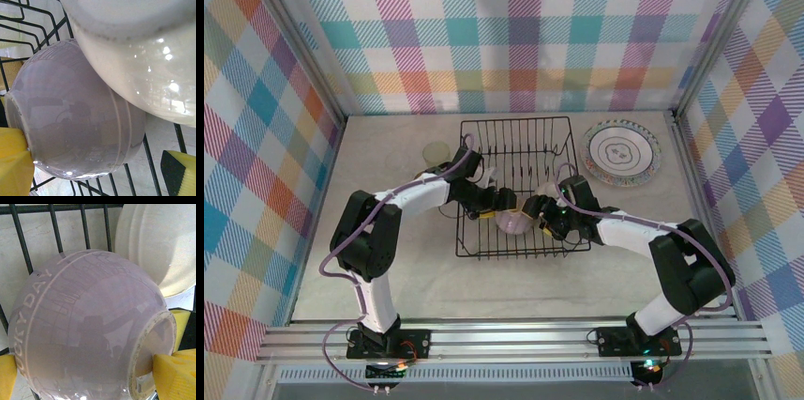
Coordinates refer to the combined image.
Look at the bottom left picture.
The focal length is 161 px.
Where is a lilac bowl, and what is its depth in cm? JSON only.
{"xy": [85, 326], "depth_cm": 7.3}
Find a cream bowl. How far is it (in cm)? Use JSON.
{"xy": [162, 245], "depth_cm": 11.9}
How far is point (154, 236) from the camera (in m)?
0.12
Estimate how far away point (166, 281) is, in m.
0.13
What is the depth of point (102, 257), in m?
0.09
